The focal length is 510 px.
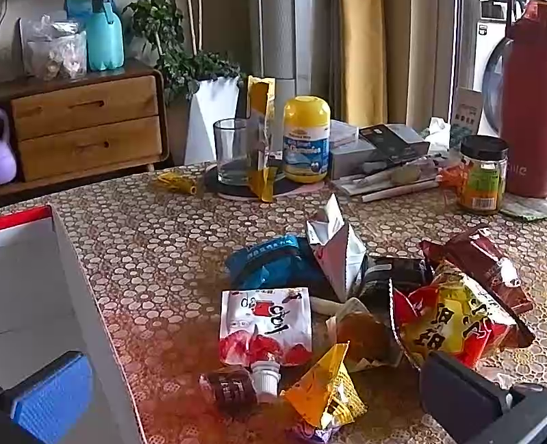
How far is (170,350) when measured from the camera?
1.246 ft

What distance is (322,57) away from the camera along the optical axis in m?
1.738

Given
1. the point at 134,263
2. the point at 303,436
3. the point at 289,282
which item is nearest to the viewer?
the point at 303,436

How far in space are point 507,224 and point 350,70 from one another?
4.000 feet

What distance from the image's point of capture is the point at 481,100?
0.667 meters

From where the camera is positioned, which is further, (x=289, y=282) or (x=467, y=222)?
(x=467, y=222)

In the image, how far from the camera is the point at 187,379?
351 mm

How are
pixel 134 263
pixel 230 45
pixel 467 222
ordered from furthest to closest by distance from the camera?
pixel 230 45 → pixel 467 222 → pixel 134 263

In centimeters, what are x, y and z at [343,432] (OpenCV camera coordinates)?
(4.5, 13.3, 30.4)

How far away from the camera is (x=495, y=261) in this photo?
0.384 m

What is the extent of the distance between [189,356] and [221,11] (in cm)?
165.6

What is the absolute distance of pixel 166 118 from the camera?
1719mm

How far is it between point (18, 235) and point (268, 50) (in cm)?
152.0

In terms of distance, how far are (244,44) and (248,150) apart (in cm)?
136.1

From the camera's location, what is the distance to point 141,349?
14.97 inches

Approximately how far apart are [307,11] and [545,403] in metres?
1.743

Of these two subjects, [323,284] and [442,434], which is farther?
[323,284]

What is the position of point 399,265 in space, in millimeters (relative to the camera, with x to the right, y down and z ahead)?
(107, 36, 428)

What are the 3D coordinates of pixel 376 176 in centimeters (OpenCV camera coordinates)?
(13.4, -5.9, 65.7)

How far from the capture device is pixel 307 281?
44.0 centimetres

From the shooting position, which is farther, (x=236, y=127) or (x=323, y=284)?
(x=236, y=127)

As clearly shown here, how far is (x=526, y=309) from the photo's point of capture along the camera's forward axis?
40.6 cm

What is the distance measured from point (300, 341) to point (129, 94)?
141.5 cm
